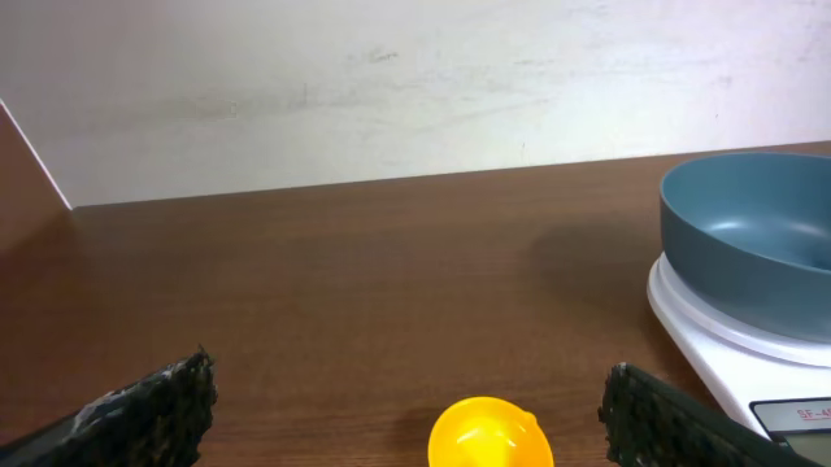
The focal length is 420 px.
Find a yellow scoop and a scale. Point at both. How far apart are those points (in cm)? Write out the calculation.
Yellow scoop: pixel (486, 435), depth ≈ 23.5 cm
Scale: pixel (762, 370), depth ≈ 25.6 cm
Offset across the image ≈ 17.6 cm
Depth offset = 25.6 - 23.5 = 2.1 cm
Total distance = sqrt(offset across the image^2 + depth offset^2) = sqrt(17.6^2 + 2.1^2) = 17.7 cm
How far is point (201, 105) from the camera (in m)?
0.58
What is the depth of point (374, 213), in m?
0.53
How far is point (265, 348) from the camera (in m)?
0.35
